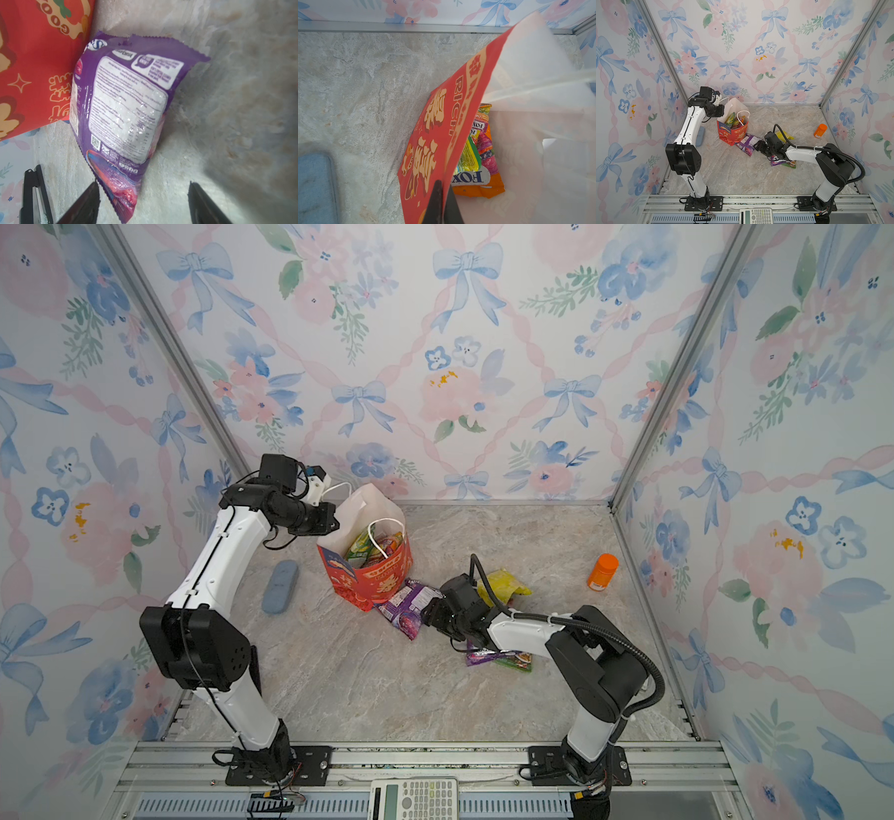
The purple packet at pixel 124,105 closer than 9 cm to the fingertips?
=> Yes.
